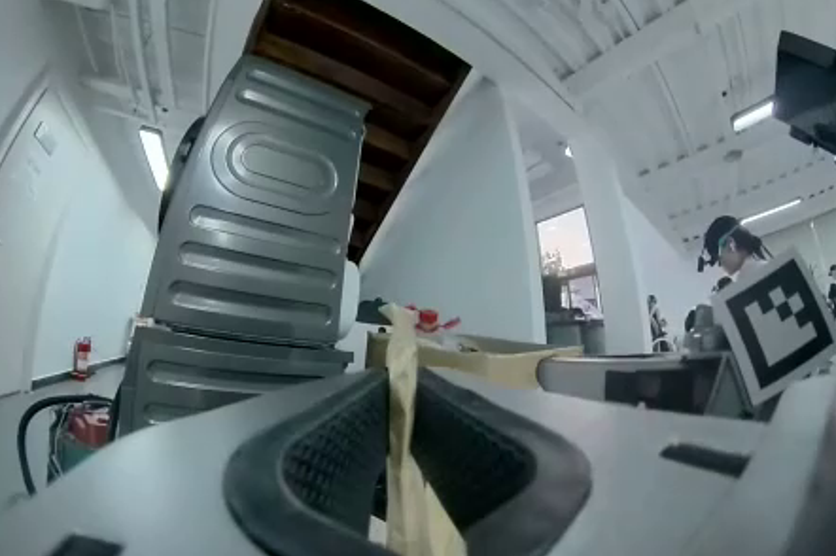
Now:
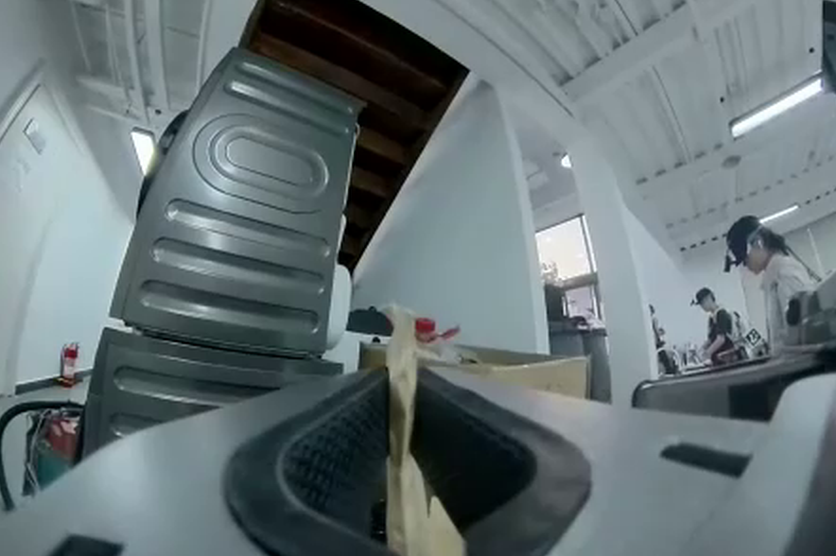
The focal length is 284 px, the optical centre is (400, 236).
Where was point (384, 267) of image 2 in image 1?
[389, 258]
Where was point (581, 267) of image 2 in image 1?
[585, 256]
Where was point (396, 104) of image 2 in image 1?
[399, 101]
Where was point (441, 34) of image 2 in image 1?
[443, 32]
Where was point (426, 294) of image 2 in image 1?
[429, 284]
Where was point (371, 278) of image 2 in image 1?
[377, 269]
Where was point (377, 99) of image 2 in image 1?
[381, 96]
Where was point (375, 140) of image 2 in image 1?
[379, 136]
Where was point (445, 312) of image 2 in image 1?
[447, 303]
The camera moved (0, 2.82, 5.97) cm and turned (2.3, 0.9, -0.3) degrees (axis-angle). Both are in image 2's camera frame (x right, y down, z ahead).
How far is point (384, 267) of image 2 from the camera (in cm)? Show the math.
Match in image 1: (389, 258)
Lens distortion: small
Corrected for the turn = (389, 258) rotated by (-2.3, -0.9, 0.3) degrees = (384, 269)
Disparity in y = 269 - 267 = 2 px, too small to triangulate
Estimated depth ≈ 216.7 cm
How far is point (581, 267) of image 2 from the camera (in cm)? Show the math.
Match in image 1: (585, 256)
Lens distortion: too large to triangulate
Estimated depth ≈ 332.8 cm
